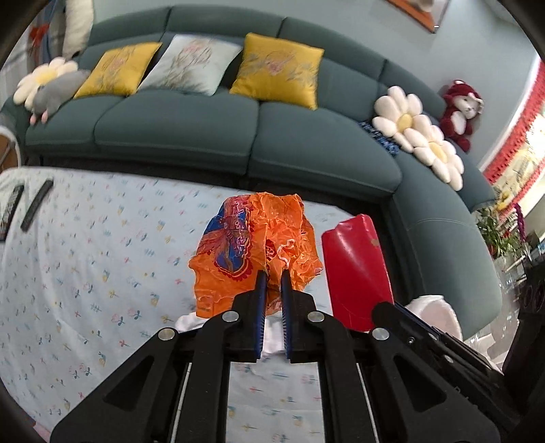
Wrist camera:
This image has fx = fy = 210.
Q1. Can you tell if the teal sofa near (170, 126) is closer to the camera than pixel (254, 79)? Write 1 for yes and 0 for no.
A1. 1

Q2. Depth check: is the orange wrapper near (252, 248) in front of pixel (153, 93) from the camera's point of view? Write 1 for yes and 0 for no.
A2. 1

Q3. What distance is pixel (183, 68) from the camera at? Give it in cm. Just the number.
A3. 72.3

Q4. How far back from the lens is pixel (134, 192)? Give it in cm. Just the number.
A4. 36.3

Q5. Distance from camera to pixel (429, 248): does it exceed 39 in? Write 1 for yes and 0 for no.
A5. 0

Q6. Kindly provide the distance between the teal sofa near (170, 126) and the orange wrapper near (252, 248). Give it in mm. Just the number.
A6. 741

